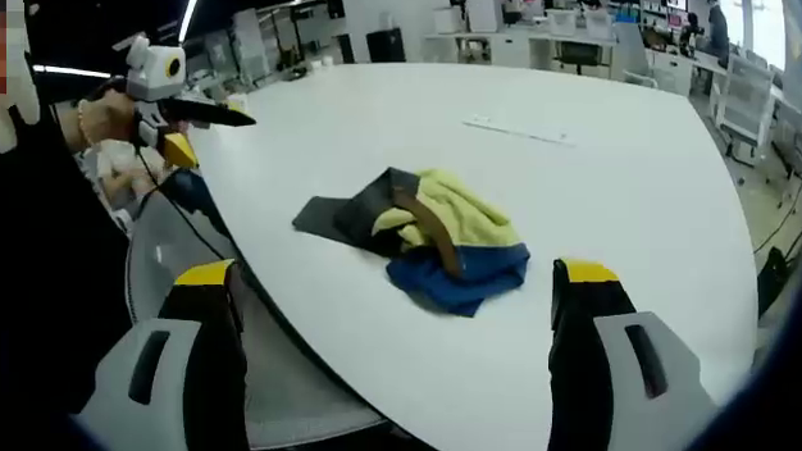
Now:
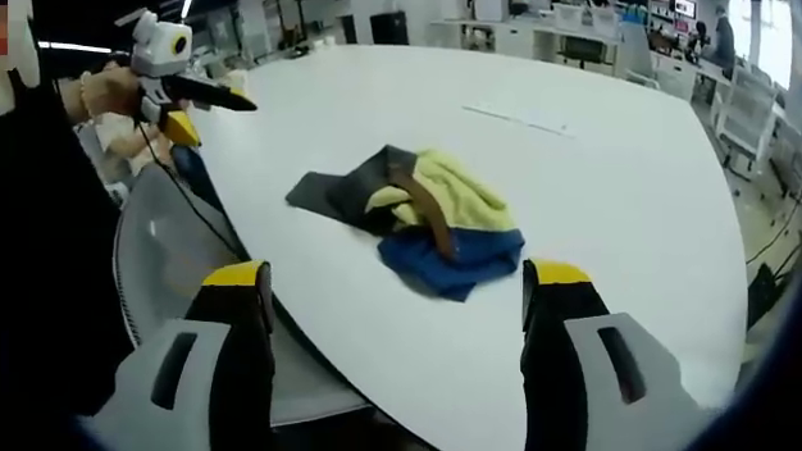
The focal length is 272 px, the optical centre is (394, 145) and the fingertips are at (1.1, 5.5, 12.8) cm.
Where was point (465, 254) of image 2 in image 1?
[471, 271]
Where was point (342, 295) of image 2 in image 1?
[353, 315]
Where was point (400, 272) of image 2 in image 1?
[408, 291]
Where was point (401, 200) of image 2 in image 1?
[406, 221]
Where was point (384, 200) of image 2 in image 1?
[390, 222]
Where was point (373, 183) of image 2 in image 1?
[378, 206]
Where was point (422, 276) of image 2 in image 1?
[429, 293]
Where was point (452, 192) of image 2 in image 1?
[456, 211]
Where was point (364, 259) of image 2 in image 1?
[373, 280]
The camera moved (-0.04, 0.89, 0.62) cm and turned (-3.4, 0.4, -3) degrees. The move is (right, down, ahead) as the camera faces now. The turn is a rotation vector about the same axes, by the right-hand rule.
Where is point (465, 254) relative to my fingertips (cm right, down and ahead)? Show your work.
Same point in image 1: (471, 271)
Lens distortion: too large to triangulate
Depth by eye ≈ 27.8 cm
Right of the camera ≈ 7.9 cm
Down from the camera ≈ 12.1 cm
Offset = (right, down, depth) - fingertips = (7.9, 12.1, 27.8) - (1.1, 5.5, 12.8) = (6.8, 6.6, 15.0) cm
Would closing now pinch that exact spot? no
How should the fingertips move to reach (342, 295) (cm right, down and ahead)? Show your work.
Same point in image 1: (353, 315)
Lens distortion: too large to triangulate
Depth by eye ≈ 27.5 cm
Right of the camera ≈ -6.0 cm
Down from the camera ≈ 17.2 cm
Offset = (right, down, depth) - fingertips = (-6.0, 17.2, 27.5) - (1.1, 5.5, 12.8) = (-7.1, 11.7, 14.7) cm
Would closing now pinch that exact spot? no
